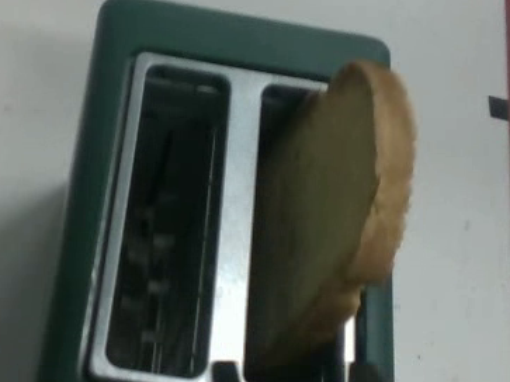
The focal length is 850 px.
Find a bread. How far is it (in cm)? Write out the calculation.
Location: (329, 216)
Endpoints: (319, 347), (345, 64)
Size in pixels = √((345 − 319)² + (347 − 64)²) = 284 px
True size ≈ 10.4 cm
Depth = focal length × true size / size in pixels = 850 × 10.4 / 284 = 31.1 cm
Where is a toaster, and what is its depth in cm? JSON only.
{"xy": [62, 339], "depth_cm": 28.7}
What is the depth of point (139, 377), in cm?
28.3
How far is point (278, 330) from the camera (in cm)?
31.8
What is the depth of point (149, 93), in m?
0.363
